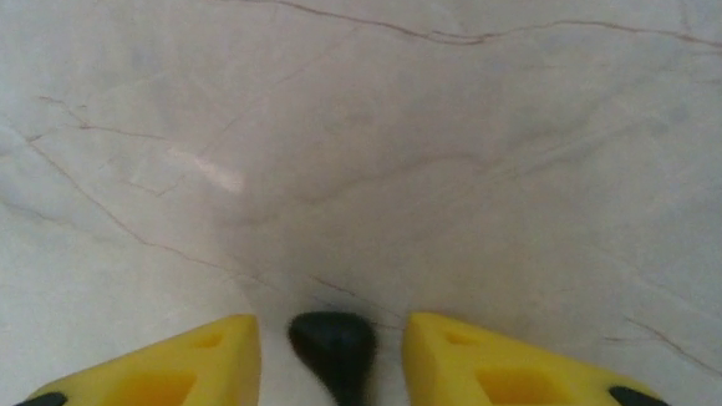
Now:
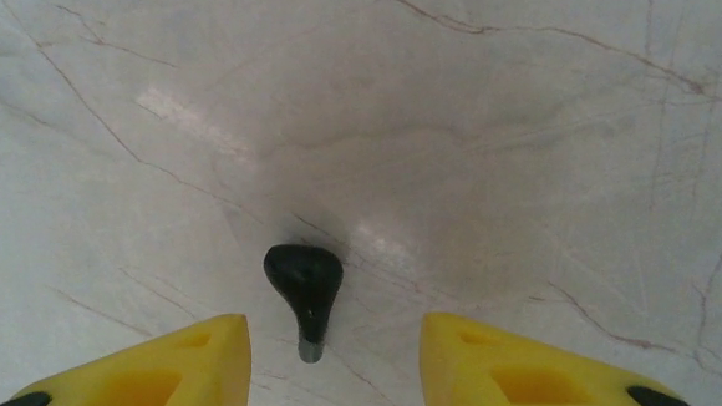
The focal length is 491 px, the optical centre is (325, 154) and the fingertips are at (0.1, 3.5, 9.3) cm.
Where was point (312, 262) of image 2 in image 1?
[339, 327]
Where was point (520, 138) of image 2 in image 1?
[553, 154]
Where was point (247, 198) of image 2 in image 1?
[260, 267]
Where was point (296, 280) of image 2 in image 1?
[325, 350]
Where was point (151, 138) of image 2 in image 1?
[151, 218]
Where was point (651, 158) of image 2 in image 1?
out of view
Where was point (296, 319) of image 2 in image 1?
[335, 398]
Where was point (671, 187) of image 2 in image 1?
out of view
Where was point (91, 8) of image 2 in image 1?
[71, 93]
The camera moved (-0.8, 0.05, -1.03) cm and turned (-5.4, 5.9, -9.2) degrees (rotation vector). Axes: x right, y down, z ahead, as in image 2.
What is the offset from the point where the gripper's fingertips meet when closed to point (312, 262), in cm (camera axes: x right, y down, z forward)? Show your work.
Match in image 1: (339, 327)
Lens distortion: small
Without the rotation = (339, 327) rotated by (5.4, -5.9, 9.2) degrees = (265, 273)
Parallax in x = 265 - 312 = -47 px
Pixels from centre = 265 - 325 = -60 px
Depth = (focal length * move right - pixels from centre * move ahead) / parallax = (491 * (-0.8) - (-60) * (-1.03)) / (-47) = (-392.8 - 61.8) / (-47) = -454.6 / (-47) = 9.7 cm
Right of the camera = (x - centre x) * depth / focal length = (312 - 325) * 9.7 / 491 = -0.3 cm
Down from the camera = (y - centre y) * depth / focal length = (262 - 154) * 9.7 / 491 = 2.1 cm
From the fingertips = (right, down, depth) - fingertips = (-0.3, 2.1, 9.7) - (0.1, 3.5, 9.3) = (-0.4, -1.4, 0.4) cm
Between the fingers? maybe
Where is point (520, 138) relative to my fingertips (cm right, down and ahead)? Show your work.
Match in image 1: (553, 154)
Lens distortion: small
Without the rotation = (553, 154) rotated by (5.4, -5.9, 9.2) degrees = (495, 140)
Parallax in x = 495 - 520 = -25 px
Pixels from centre = 495 - 325 = 170 px
Depth = (focal length * move right - pixels from centre * move ahead) / parallax = (491 * (-0.8) - 170 * (-1.03)) / (-25) = (-392.8 - (-175.1)) / (-25) = -217.7 / (-25) = 8.7 cm
Right of the camera = (x - centre x) * depth / focal length = (520 - 325) * 8.7 / 491 = 3.5 cm
Down from the camera = (y - centre y) * depth / focal length = (138 - 154) * 8.7 / 491 = -0.3 cm
From the fingertips = (right, down, depth) - fingertips = (3.5, -0.3, 8.7) - (0.1, 3.5, 9.3) = (3.4, -3.8, -0.6) cm
Between the fingers? no
